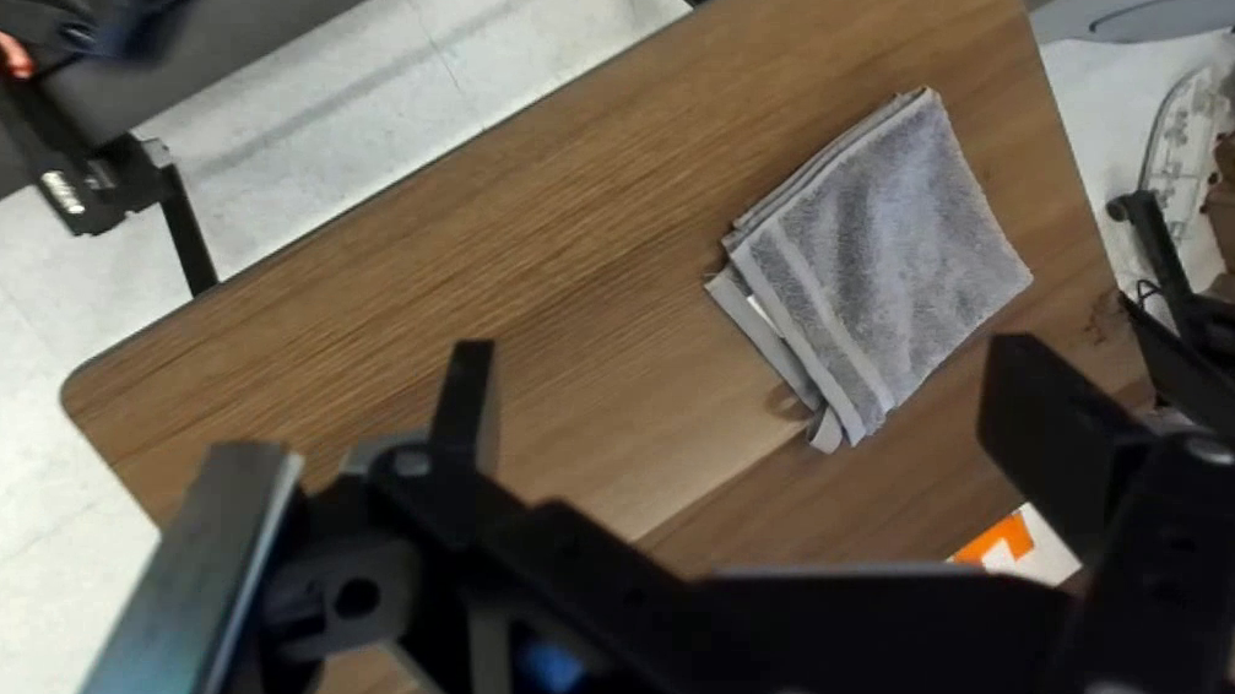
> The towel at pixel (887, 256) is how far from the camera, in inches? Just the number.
24.2
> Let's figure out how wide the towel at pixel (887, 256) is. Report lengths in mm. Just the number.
195
